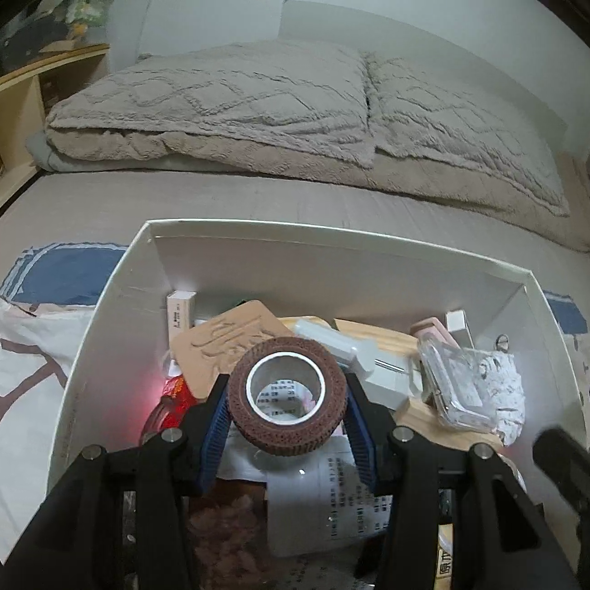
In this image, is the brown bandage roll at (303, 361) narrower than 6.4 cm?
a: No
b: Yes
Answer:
b
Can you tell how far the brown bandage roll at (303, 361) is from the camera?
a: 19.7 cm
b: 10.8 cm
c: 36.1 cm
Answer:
b
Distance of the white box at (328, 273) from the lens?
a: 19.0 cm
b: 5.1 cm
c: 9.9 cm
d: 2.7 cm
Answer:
a
